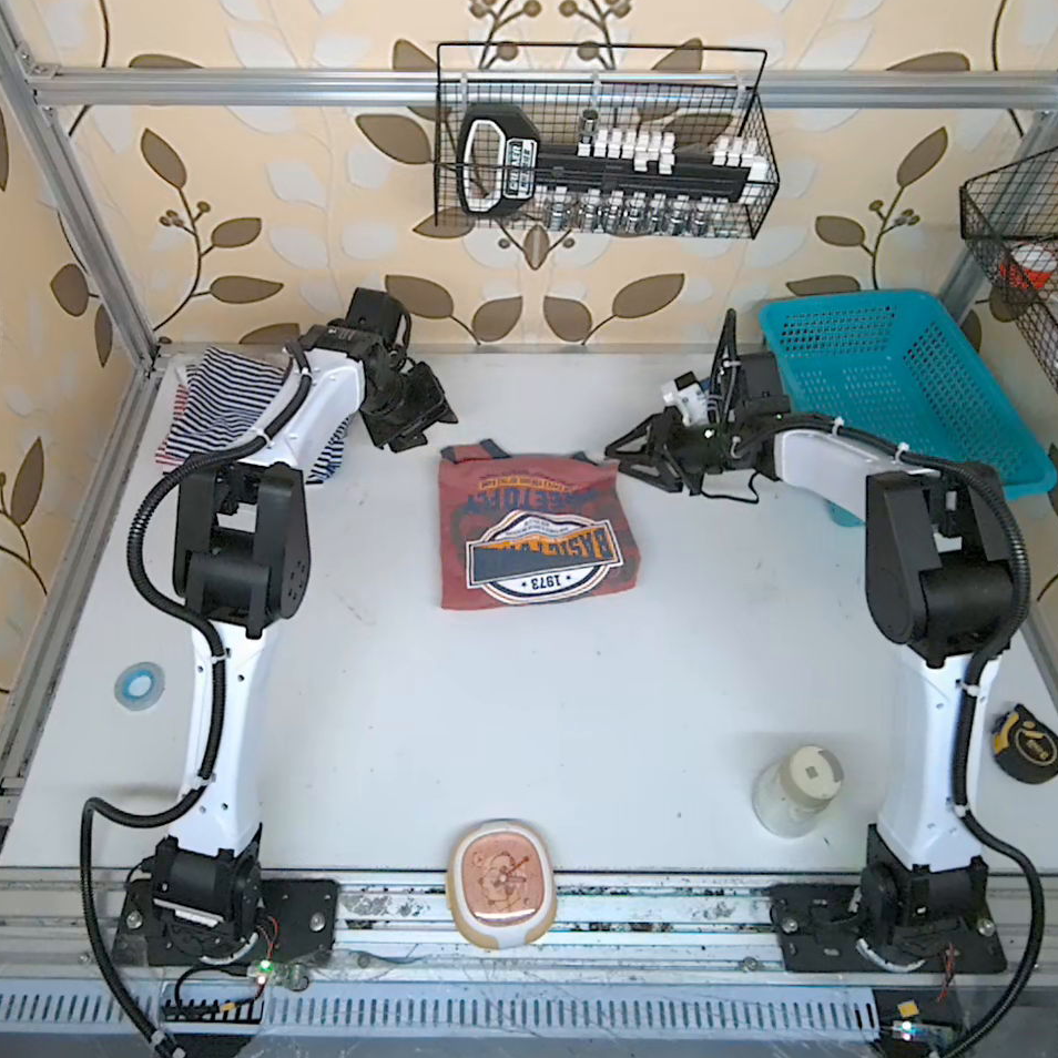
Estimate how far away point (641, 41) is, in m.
0.919
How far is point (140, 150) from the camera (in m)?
1.018
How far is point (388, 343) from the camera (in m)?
0.891
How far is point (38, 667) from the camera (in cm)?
97.1
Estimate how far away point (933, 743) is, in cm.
61.5
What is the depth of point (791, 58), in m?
0.924
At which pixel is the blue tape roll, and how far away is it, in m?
(142, 684), 0.903 m
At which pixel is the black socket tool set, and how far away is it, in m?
(612, 180), 0.845 m
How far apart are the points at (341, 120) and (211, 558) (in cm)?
58.8
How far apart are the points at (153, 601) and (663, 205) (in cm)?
64.1
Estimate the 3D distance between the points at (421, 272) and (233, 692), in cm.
68.0
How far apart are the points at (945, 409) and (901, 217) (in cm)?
26.6
